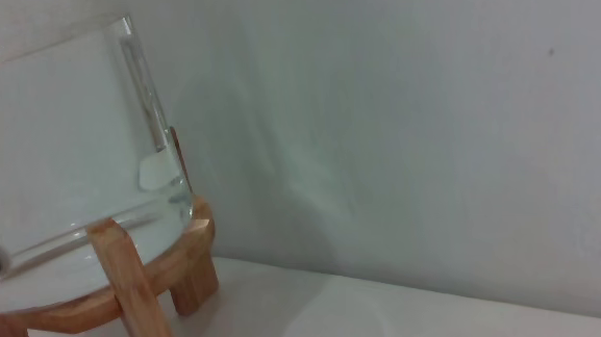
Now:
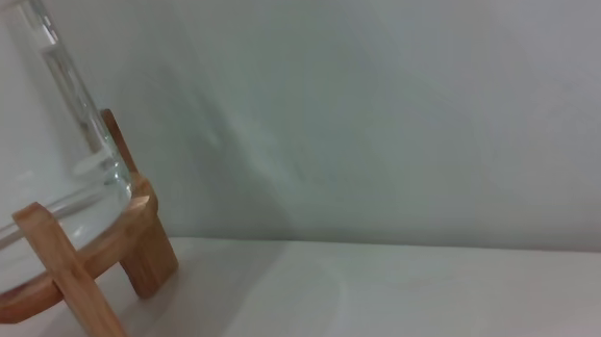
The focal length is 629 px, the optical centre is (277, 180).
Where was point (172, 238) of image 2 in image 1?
[214, 258]
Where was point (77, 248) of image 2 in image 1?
[140, 265]
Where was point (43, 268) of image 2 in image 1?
[106, 282]
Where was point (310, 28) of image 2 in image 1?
[386, 71]
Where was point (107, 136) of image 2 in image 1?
[175, 152]
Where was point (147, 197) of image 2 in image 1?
[207, 220]
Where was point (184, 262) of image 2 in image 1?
[225, 283]
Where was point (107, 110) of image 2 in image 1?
[172, 128]
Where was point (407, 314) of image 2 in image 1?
out of view
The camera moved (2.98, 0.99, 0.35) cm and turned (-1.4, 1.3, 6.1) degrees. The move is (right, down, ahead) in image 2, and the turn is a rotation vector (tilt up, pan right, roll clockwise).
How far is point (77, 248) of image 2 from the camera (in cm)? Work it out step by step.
Same point in image 1: (140, 265)
Lens distortion: small
Without the rotation = (140, 265) rotated by (1.4, -1.3, -6.1) degrees = (135, 265)
Parallax in x = 135 - 77 = 58 px
Pixels from centre = 135 - 277 = -142 px
Depth = (focal length · move right - pixels from centre · move ahead) / parallax = (629 · 2.98 - (-142) · 0.35) / 58 = (1874.42 - (-49.7)) / 58 = 1924.12 / 58 = 33.2 cm
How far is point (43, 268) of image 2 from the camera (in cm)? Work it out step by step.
Same point in image 1: (106, 282)
Lens distortion: small
Without the rotation = (106, 282) rotated by (1.4, -1.3, -6.1) degrees = (102, 285)
Parallax in x = 102 - 43 = 59 px
Pixels from centre = 102 - 277 = -175 px
Depth = (focal length · move right - pixels from centre · move ahead) / parallax = (629 · 2.98 - (-175) · 0.35) / 59 = (1874.42 - (-61.25)) / 59 = 1935.67 / 59 = 32.8 cm
